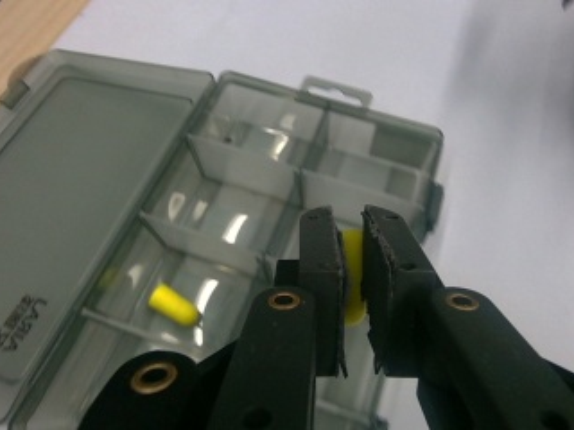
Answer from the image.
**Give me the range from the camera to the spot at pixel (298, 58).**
Estimated at 28.8 cm.

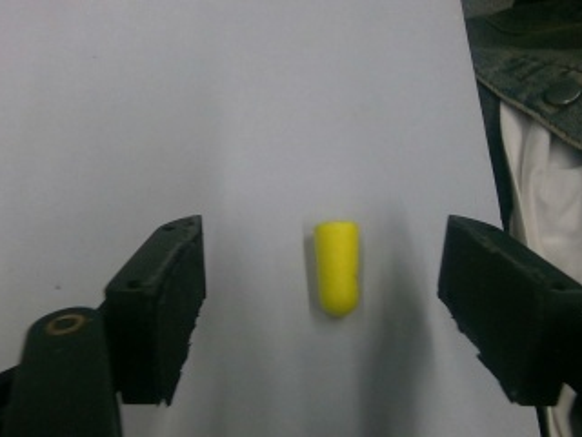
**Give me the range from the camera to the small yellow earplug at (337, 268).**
Estimated at 10.6 cm.

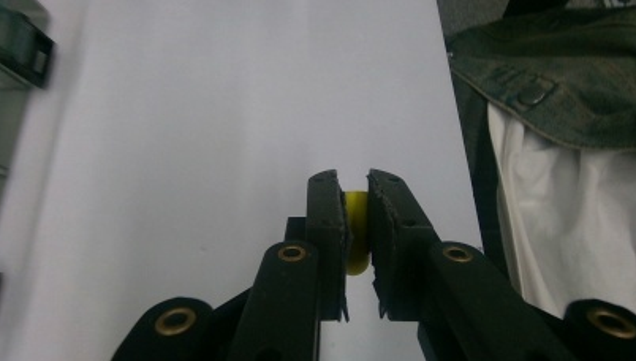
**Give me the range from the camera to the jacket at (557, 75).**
Estimated at 27.8 cm.

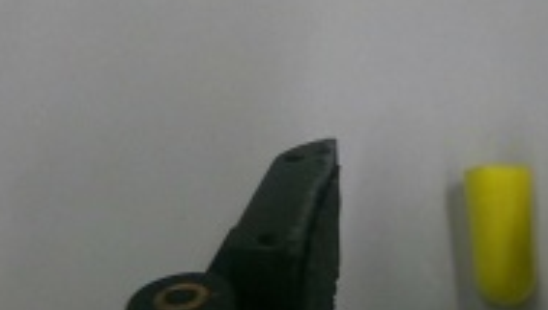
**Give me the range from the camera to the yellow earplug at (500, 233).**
Estimated at 10.8 cm.

